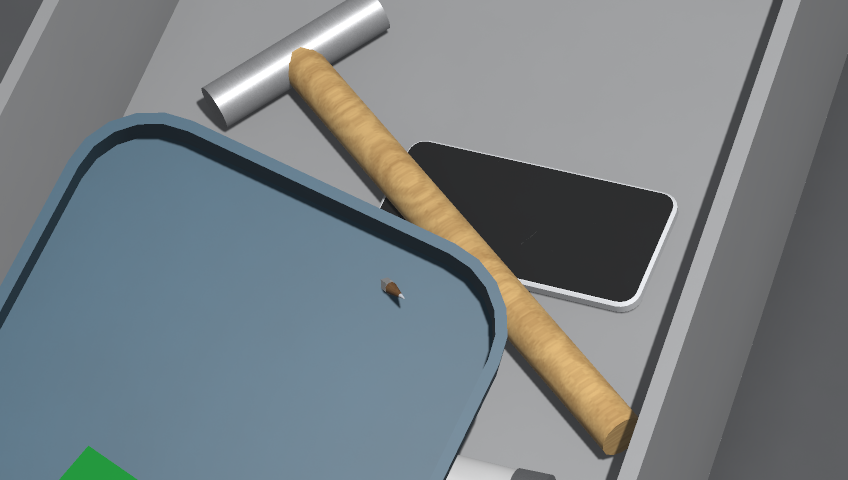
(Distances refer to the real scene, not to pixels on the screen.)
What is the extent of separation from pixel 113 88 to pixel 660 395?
441mm

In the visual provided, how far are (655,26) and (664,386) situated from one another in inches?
13.35

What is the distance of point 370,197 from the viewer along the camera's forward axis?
1.651m

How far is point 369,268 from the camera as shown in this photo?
149.7 centimetres

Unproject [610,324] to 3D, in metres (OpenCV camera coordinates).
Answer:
(0.097, 0.044, 1.573)

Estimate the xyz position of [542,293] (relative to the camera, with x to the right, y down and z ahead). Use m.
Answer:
(0.063, 0.028, 1.590)

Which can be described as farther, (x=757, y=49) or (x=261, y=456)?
(x=757, y=49)

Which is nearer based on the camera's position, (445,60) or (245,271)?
(245,271)

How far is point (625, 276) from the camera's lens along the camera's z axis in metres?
1.579

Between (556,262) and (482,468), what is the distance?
0.528 feet

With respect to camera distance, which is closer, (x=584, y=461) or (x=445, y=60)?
(x=584, y=461)

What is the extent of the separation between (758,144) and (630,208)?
129 millimetres

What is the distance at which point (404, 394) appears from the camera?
1.479 m

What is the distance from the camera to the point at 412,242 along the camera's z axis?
1491mm

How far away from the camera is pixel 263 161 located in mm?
1489

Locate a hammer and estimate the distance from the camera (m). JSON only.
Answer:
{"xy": [415, 196], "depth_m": 1.614}

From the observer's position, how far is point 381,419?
58.09 inches

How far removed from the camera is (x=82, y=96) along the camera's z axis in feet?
5.459
